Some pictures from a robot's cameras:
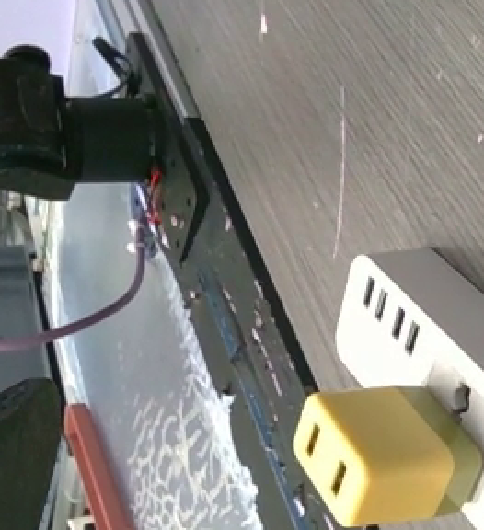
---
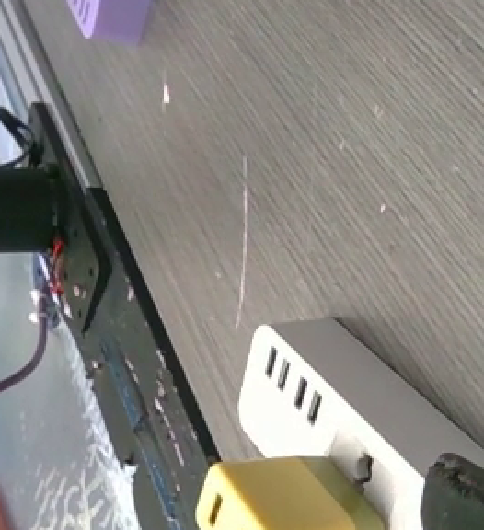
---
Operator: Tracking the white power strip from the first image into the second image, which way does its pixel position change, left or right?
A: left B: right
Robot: A
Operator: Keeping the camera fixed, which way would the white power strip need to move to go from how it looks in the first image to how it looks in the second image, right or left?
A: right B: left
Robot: B
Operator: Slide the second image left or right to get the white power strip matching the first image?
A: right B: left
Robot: A
